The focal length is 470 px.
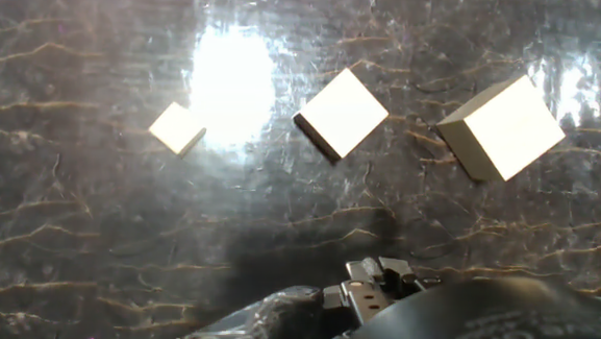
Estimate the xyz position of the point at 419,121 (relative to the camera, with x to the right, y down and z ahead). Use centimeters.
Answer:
(10.4, -4.2, 41.6)

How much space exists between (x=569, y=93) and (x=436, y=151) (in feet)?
0.440

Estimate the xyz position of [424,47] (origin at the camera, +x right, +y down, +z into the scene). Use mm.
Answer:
(108, -107, 414)

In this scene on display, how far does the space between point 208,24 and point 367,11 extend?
0.444 ft

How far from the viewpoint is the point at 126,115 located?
38.8 cm

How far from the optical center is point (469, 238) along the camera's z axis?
1.393 ft

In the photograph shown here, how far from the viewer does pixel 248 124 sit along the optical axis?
1.311ft

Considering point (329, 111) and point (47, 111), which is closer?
point (329, 111)

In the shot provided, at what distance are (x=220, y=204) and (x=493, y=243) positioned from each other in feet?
0.805

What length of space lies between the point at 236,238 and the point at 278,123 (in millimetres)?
104

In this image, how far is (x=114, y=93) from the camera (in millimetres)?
386

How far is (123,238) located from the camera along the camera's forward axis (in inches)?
15.39

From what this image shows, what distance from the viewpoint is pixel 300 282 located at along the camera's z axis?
40.8 centimetres

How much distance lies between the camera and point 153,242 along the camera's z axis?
0.393 m

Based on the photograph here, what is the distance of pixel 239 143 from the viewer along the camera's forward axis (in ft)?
1.309

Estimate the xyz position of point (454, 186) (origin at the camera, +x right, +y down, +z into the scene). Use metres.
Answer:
(0.137, 0.015, 0.422)

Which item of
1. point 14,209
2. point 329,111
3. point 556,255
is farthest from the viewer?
point 556,255

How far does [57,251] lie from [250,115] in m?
0.193

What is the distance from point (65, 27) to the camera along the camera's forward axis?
0.380 meters

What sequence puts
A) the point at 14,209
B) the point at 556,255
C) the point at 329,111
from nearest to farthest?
the point at 329,111 → the point at 14,209 → the point at 556,255

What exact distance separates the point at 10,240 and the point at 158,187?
12.4 cm

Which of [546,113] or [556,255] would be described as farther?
[556,255]

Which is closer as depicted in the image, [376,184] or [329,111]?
[329,111]
